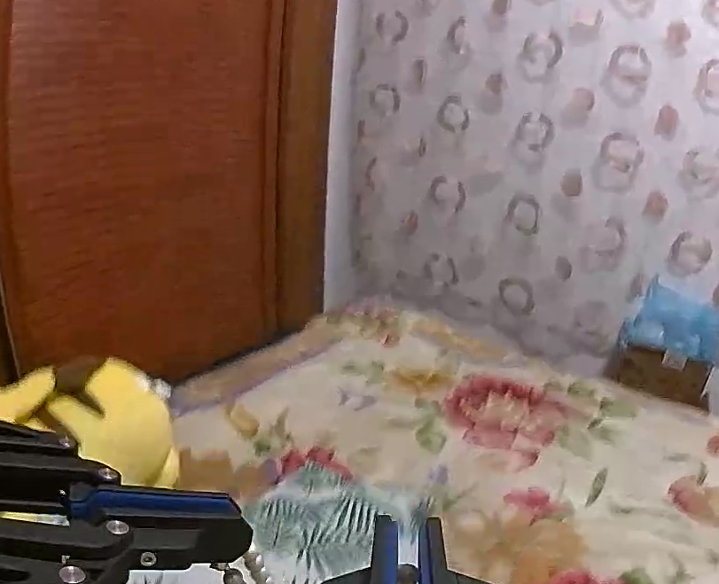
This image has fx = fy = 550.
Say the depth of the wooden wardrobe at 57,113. 0.832 m
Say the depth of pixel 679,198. 1.649 m
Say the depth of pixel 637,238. 1.765 m
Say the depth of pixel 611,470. 0.930 m
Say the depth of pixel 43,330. 0.892 m
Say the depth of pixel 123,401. 0.741 m
